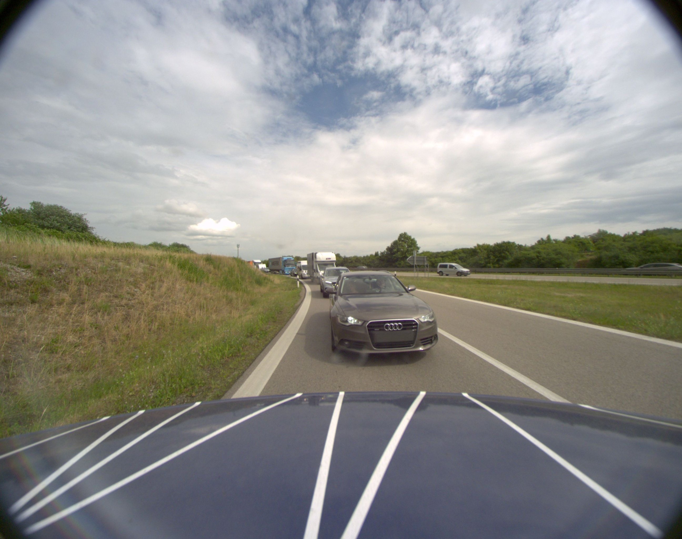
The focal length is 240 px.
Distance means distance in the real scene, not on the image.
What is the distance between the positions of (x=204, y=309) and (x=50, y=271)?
4156 millimetres

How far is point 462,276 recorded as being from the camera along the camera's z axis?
3201 centimetres

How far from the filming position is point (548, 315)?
728 cm

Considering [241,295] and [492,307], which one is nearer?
[492,307]

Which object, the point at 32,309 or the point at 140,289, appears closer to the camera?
the point at 32,309

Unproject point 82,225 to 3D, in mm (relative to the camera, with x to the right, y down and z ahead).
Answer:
(-54651, -9845, 50360)

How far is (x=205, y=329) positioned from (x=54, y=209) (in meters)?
68.7

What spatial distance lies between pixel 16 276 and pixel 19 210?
56.1 m

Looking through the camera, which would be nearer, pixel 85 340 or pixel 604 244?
pixel 85 340

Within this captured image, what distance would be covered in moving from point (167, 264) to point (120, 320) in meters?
6.24

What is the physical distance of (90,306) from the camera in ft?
20.8

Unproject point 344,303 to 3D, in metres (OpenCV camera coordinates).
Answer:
(0.05, 0.64, 4.88)

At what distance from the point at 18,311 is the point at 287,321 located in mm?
5833

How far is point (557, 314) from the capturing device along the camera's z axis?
24.7ft

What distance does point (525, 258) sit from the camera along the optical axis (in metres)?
47.5

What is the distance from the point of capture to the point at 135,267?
9.85m

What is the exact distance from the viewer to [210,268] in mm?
17474

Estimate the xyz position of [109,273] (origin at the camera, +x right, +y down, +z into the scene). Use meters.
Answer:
(-8.19, 0.04, 8.40)

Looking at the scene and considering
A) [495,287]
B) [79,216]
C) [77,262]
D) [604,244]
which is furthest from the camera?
[79,216]

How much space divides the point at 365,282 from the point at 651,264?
54.3 metres

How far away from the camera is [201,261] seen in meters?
17.5

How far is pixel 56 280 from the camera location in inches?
253

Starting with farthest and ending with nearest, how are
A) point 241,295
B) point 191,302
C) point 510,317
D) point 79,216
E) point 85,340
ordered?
point 79,216 > point 241,295 > point 191,302 > point 510,317 > point 85,340
